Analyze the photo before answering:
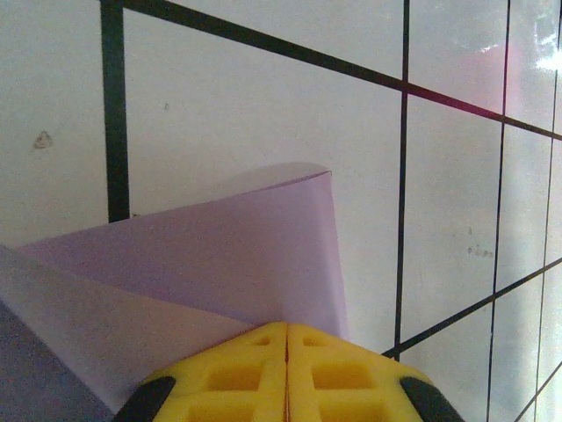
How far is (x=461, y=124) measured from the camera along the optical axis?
0.158m

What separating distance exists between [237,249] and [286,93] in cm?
4.3

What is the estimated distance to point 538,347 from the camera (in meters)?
0.267

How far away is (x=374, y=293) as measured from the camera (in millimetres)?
123

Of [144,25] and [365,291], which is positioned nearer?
[144,25]

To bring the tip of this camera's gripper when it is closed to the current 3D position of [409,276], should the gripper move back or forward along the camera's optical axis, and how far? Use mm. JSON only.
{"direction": "forward", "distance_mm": 44}

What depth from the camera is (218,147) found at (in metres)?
0.080

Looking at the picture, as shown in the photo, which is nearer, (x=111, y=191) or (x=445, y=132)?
(x=111, y=191)

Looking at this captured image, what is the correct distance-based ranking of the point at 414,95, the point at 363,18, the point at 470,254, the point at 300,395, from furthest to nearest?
the point at 470,254 > the point at 414,95 > the point at 363,18 > the point at 300,395

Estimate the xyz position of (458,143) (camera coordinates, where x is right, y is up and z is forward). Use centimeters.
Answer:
(8.2, 3.2, 15.7)

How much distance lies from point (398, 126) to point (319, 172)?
44 mm

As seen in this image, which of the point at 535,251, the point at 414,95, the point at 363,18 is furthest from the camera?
the point at 535,251

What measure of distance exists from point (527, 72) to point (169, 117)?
0.231m

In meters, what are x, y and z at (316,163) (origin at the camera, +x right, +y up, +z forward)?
(0.011, 0.014, 0.101)

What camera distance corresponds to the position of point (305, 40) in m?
0.095

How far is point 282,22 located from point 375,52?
0.040 m

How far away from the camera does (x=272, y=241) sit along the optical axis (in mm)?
92

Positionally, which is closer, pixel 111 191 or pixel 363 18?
pixel 111 191

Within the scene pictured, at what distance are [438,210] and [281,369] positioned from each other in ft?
0.364

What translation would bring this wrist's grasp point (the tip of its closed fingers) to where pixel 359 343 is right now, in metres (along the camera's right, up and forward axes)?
(0.026, -0.011, 0.026)

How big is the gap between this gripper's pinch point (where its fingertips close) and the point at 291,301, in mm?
10

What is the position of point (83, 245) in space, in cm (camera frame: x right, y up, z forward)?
(-3.6, -0.6, 6.4)

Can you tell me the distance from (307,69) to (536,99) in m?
0.207

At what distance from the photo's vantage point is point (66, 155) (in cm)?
6.1

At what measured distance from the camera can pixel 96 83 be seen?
64mm

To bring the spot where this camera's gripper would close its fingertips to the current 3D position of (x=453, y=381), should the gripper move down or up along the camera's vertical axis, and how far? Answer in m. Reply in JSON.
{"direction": "down", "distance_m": 0.050}

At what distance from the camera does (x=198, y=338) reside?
79 mm
